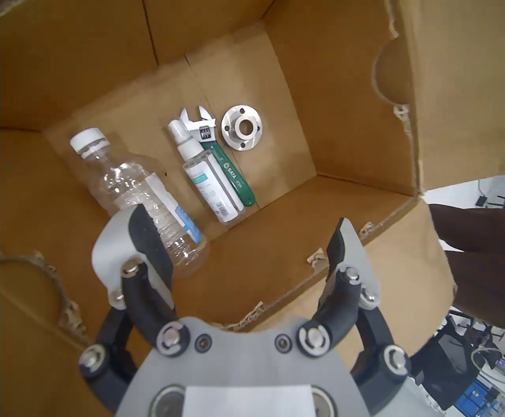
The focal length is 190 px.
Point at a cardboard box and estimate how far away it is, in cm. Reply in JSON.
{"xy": [328, 73], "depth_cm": 18.9}
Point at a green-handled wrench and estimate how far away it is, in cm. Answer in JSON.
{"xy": [202, 129], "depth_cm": 23.1}
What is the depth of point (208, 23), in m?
0.176
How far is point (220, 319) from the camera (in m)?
0.161
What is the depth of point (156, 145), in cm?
23.2
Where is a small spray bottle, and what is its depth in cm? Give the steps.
Position in the image: (200, 167)
Edge pixels: (173, 120), (233, 220)
Size in the image = √((233 − 173)² + (220 − 120)²) = 117 px
Physical size ≈ 13.9 cm
Depth = focal length × physical size ÷ size in the image = 190 × 13.9 ÷ 117 = 22.6 cm
